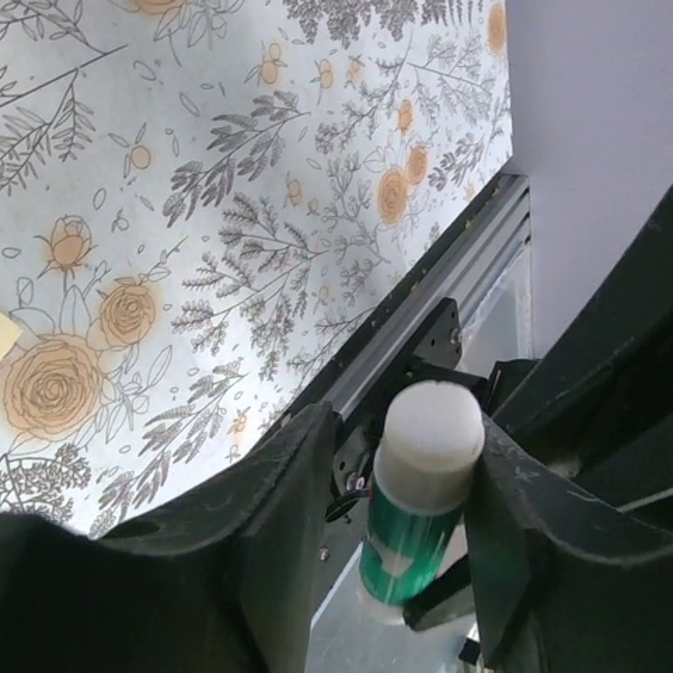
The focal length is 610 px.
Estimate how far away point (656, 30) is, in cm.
52.2
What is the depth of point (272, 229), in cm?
32.4
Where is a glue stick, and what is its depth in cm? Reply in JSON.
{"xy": [433, 433], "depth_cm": 10.6}
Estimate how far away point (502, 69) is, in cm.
55.2
